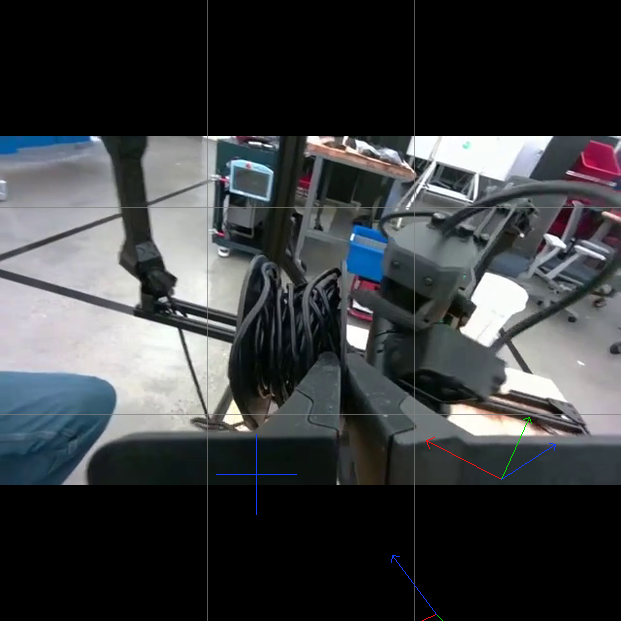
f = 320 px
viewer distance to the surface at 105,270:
2.16 metres
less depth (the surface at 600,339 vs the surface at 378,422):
the surface at 378,422
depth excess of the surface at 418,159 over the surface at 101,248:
2.12 metres
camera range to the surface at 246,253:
2.78 metres
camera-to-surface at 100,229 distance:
2.61 metres
